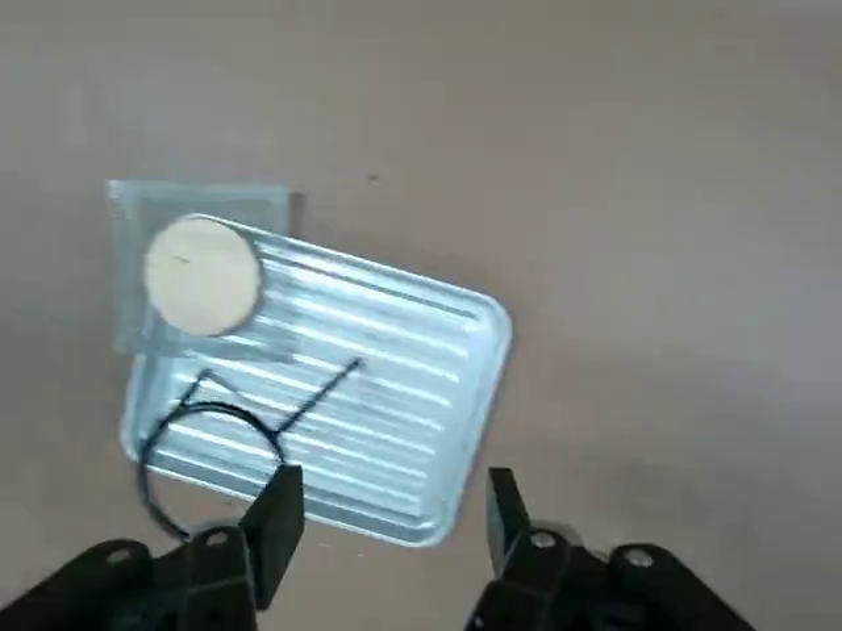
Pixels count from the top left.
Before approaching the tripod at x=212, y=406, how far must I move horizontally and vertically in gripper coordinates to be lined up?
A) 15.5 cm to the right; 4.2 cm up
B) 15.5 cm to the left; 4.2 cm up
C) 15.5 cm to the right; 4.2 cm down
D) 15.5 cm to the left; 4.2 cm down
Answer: D
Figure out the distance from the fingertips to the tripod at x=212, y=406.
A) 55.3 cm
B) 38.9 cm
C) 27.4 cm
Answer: C
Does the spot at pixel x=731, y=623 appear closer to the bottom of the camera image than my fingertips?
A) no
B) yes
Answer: B
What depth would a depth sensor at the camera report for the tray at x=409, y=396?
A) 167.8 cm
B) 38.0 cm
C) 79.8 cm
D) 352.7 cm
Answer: B
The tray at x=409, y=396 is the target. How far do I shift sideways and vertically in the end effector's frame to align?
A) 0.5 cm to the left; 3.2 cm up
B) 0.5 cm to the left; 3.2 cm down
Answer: B
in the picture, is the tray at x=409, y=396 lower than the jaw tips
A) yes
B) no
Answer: B
